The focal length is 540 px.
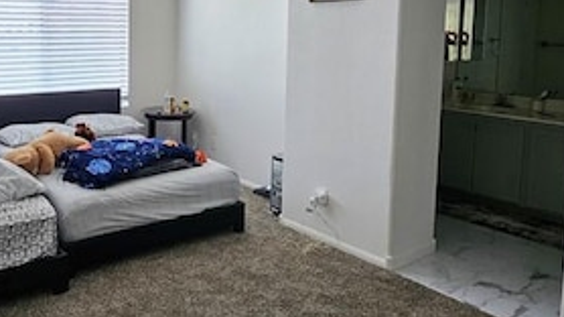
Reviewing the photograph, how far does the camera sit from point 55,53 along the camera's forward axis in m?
4.55

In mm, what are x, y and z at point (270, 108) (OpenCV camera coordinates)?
(-123, -433, 4694)

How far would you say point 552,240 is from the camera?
426 cm

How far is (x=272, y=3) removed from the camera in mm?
4489

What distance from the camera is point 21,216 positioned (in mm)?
2688

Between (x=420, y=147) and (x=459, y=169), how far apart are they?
4.74 feet

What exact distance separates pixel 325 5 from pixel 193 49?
6.66ft

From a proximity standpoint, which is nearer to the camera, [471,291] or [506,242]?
[471,291]

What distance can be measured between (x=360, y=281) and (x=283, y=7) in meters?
2.22

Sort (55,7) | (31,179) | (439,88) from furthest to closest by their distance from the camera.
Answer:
1. (55,7)
2. (439,88)
3. (31,179)

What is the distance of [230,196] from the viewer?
150 inches

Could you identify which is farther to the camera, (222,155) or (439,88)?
(222,155)

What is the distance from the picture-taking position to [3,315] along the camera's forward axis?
2.55 metres

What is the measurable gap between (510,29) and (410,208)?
1.98 m

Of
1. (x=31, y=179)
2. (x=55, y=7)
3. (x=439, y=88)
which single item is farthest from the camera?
(x=55, y=7)

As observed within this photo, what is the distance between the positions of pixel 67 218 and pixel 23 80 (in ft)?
6.73

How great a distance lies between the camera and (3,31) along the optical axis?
163 inches

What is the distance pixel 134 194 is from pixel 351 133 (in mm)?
1411

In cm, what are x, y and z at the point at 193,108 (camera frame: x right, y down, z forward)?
(-91, -50, 541)

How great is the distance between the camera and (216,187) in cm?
370

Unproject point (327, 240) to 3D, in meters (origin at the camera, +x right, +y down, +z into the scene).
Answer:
(0.26, 0.52, 3.87)

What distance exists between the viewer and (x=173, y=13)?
5.36 metres

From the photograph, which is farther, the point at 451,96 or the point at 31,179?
the point at 451,96
